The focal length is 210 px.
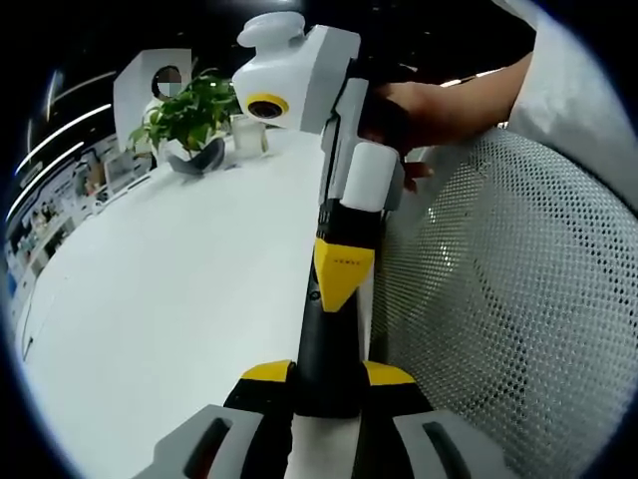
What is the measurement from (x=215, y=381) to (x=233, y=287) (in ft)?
0.296

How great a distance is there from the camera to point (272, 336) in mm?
146

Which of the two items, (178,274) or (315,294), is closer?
(315,294)

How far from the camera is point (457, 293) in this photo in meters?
0.112

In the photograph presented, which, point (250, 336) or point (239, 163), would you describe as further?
point (239, 163)

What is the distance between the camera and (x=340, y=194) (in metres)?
0.093

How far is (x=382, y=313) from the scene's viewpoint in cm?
16.9

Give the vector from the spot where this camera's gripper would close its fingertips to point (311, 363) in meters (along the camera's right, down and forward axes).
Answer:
(-0.007, 0.006, -0.024)

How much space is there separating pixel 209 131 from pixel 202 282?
0.521m

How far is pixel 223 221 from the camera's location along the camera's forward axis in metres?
0.275

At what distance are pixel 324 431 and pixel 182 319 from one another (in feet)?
0.488

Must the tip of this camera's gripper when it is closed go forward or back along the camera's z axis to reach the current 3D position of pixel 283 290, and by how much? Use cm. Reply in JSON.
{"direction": "forward", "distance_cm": 5.6}

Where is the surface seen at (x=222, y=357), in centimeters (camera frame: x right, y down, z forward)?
(-8.0, 7.5, 12.9)

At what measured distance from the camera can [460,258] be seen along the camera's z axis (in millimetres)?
119

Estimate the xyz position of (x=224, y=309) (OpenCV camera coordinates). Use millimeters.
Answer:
(-91, 46, 163)

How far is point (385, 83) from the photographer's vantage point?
0.297 feet

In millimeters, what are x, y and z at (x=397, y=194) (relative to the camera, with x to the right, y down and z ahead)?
(36, -33, 105)

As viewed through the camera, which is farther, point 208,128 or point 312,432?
point 208,128

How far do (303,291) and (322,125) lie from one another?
134 millimetres

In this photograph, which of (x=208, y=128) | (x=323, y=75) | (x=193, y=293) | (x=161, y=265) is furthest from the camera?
(x=208, y=128)

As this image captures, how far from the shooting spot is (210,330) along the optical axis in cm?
14.6

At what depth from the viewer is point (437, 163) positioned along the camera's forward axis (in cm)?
15.7

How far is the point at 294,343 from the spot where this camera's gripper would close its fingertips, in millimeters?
32

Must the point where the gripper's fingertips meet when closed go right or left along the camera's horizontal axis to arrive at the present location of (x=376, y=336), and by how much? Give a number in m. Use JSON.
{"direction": "right", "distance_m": 0.040}

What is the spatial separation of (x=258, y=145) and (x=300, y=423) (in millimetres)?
621

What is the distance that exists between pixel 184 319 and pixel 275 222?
16.6 cm

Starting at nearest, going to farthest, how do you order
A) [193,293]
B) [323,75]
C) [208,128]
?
[323,75] < [193,293] < [208,128]
